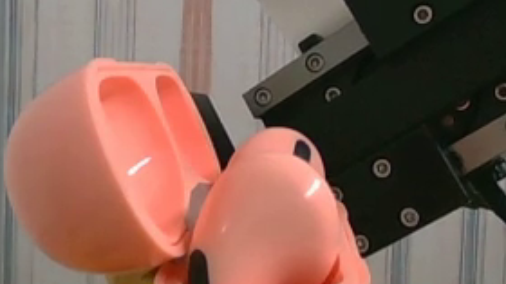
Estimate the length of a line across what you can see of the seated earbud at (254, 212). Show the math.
Real size ≈ 1.4 cm
Edges: (201, 212), (338, 212)
Apparent size = 338 - 201 = 137 px
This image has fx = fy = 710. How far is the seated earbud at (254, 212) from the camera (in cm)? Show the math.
Distance from the camera = focal length * real size / apparent size = 710 * 1.4 / 137 = 7.3 cm
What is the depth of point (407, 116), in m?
0.196
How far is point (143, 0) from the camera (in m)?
0.793
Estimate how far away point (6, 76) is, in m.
0.828
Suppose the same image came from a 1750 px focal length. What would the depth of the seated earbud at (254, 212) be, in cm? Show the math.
Distance from the camera = focal length * real size / apparent size = 1750 * 1.4 / 137 = 17.9 cm
